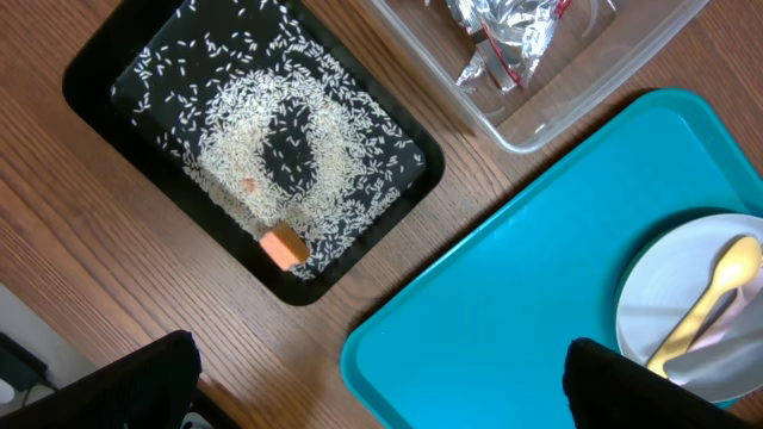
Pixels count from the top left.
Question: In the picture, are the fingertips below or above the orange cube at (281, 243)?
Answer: below

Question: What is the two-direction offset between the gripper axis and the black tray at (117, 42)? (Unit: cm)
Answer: 21.4 cm to the left / 6.2 cm up

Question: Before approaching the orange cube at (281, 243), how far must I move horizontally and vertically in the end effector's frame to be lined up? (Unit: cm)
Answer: 8.4 cm to the left / 9.0 cm down

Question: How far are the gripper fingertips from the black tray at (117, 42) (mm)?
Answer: roughly 347 mm

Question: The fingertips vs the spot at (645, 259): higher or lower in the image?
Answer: lower

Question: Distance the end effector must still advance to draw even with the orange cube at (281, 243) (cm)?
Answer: roughly 20.8 cm

